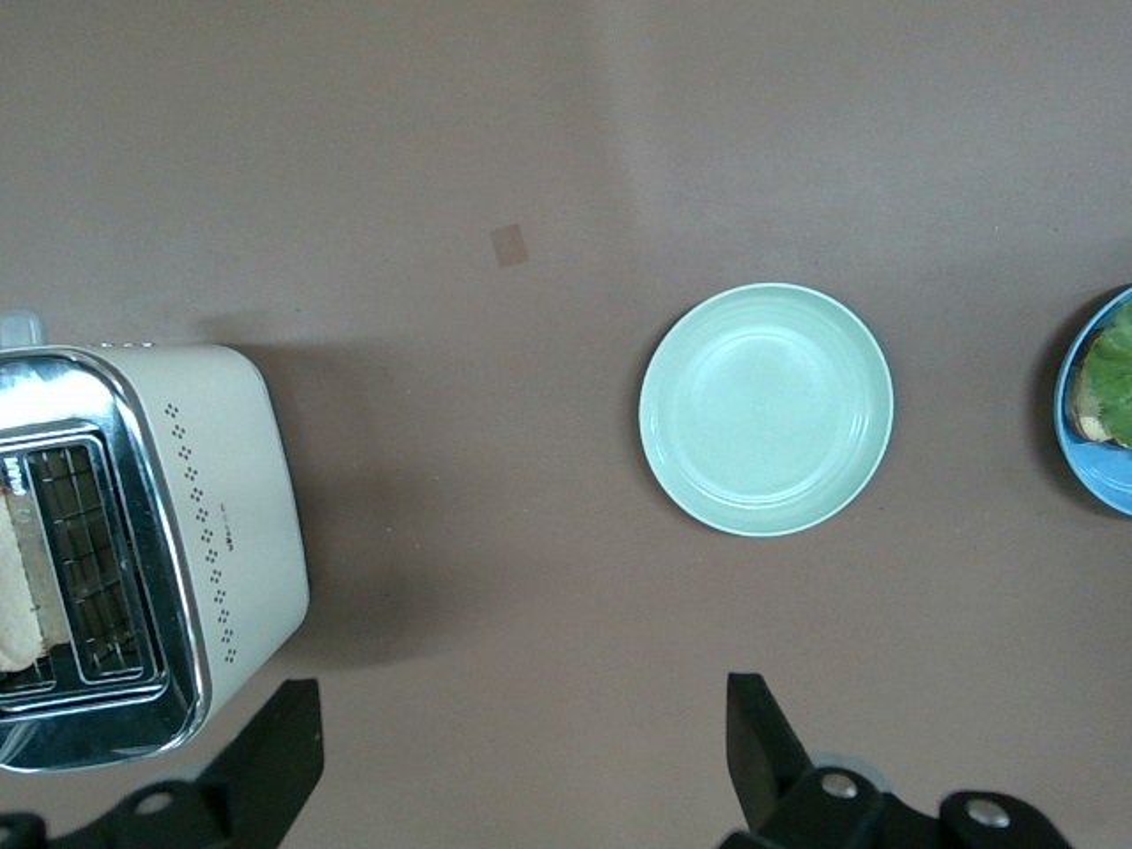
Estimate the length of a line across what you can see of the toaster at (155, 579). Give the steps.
Real size ≈ 24.8 cm
Opposite edges: (155, 347), (155, 756)
Size in the image = 756 - 347 = 409 px
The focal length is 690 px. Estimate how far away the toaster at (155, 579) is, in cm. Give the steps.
Depth = focal length * real size / size in the image = 690 * 24.8 / 409 = 41.8 cm
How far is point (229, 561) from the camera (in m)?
0.442
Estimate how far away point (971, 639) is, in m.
0.585
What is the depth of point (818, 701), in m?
0.593
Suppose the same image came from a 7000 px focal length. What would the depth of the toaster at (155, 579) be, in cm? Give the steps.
Depth = focal length * real size / size in the image = 7000 * 24.8 / 409 = 424.4 cm
